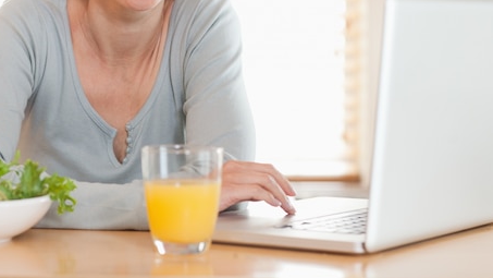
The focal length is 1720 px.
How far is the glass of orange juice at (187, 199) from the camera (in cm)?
139.0
